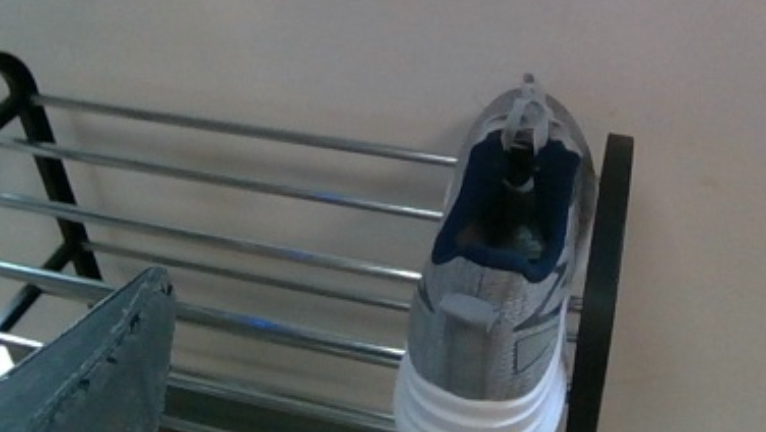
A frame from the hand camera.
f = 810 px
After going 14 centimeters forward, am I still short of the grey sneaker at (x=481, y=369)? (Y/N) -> Y.
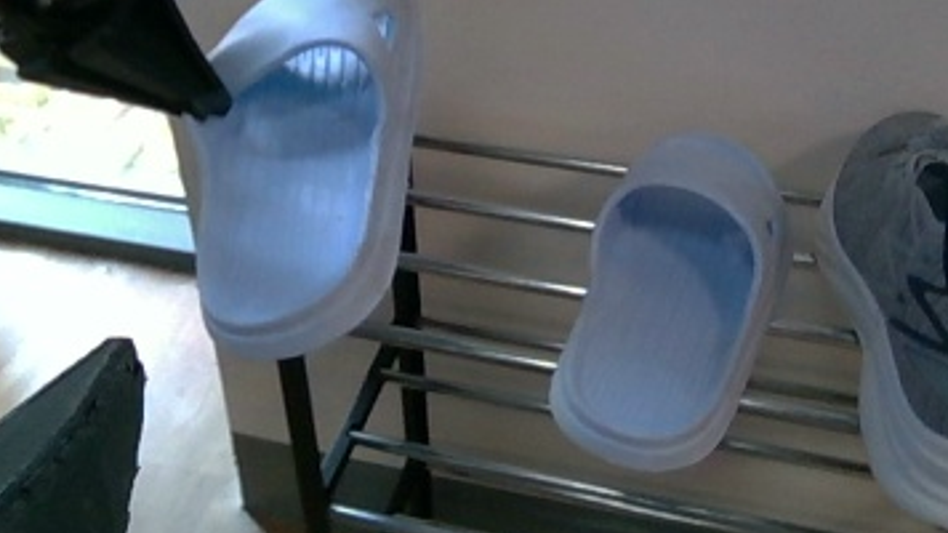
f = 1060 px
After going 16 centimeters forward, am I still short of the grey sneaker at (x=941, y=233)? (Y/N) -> Y.
